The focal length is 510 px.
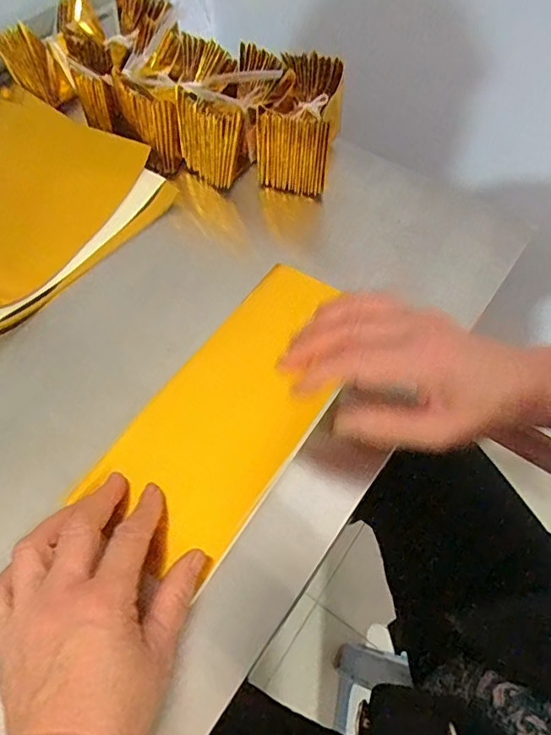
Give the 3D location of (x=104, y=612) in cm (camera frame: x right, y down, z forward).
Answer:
(-8.6, 12.3, 25.7)

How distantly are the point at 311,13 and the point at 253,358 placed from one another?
0.574 metres

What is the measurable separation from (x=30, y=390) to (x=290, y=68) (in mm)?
359

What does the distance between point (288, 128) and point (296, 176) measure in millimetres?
46

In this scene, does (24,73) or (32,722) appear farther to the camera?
(24,73)

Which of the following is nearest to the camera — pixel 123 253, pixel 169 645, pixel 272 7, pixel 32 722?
pixel 32 722

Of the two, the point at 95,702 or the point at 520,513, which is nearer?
the point at 95,702

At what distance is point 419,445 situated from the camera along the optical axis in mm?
302

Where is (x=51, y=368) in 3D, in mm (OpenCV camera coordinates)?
(-185, 1, 421)

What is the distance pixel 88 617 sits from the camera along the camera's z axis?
0.834ft

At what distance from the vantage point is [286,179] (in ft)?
1.537

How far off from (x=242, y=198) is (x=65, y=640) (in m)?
0.400

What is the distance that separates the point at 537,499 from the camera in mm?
1130

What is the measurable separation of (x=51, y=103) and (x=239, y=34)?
40.5 cm

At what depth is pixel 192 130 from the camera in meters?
0.449

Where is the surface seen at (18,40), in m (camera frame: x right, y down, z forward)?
(-0.246, -0.313, 0.489)

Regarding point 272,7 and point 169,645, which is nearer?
point 169,645

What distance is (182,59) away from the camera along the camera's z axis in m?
0.481

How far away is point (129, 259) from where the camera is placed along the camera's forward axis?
0.476 metres

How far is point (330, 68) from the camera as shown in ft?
1.525

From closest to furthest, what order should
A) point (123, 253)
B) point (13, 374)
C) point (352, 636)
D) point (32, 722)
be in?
1. point (32, 722)
2. point (13, 374)
3. point (123, 253)
4. point (352, 636)

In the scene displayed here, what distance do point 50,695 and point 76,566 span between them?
0.059m

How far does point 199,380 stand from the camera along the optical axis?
42.5 cm
